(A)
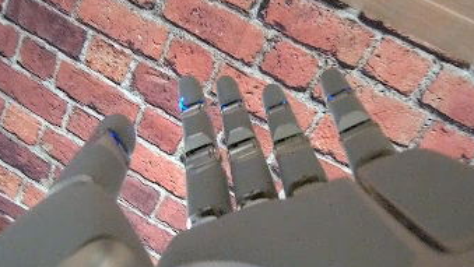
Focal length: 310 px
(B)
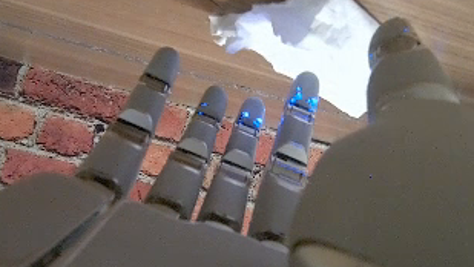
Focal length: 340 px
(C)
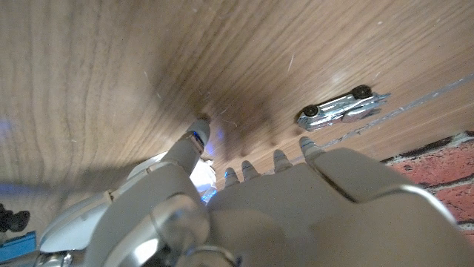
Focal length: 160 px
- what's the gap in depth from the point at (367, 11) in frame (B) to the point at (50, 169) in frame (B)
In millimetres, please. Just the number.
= 439
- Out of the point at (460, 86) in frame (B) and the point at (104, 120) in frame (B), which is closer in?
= point at (460, 86) in frame (B)
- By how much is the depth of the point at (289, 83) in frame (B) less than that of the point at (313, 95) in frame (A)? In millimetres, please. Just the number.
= 214
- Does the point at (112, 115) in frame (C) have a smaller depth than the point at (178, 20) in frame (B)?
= yep
